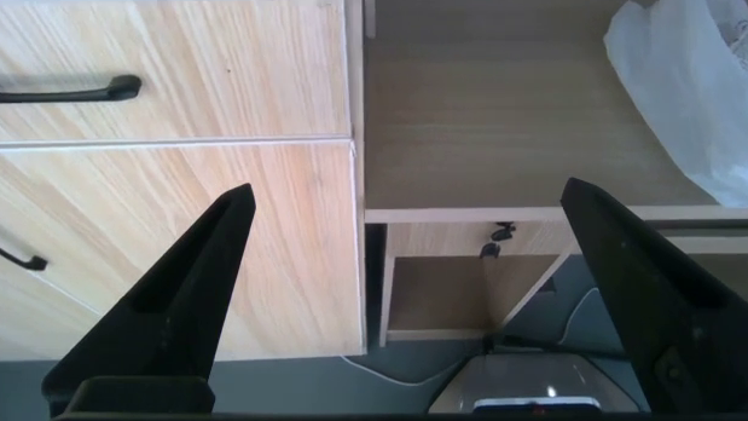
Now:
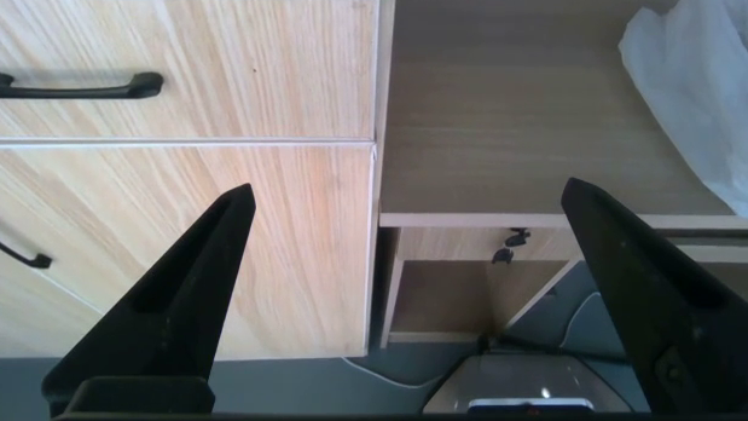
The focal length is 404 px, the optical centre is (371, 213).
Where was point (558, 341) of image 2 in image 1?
[558, 338]
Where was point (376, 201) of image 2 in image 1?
[360, 197]
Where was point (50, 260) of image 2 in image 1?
[45, 262]
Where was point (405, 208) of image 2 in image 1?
[390, 204]
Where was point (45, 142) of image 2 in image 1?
[32, 145]
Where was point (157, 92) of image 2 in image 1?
[135, 94]
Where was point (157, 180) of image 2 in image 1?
[144, 181]
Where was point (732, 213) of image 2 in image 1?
[716, 203]
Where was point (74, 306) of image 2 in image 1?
[71, 308]
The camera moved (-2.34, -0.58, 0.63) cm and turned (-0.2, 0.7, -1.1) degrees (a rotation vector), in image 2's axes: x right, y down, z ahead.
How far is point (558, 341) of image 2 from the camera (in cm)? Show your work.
Same point in image 1: (558, 338)
Lens distortion: small
Without the rotation = (558, 338) rotated by (0.2, -0.7, 1.1) degrees = (549, 339)
Parallax in x = 549 − 558 = -9 px, too small to triangulate
Depth by eye ≈ 109.6 cm
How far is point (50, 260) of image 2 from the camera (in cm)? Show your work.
Same point in image 1: (45, 262)
Lens distortion: small
Without the rotation = (45, 262) rotated by (0.2, -0.7, 1.1) degrees = (36, 255)
Parallax in x = 36 − 50 = -14 px
Pixels from centre = 36 − 371 = -335 px
Depth = (focal length × move right − pixels from centre × move ahead) / parallax = (404 × (-2.34) − (-335) × 0.63) / (-14) = (-945.36 − (-211.05)) / (-14) = -734.31 / (-14) = 52.5 cm
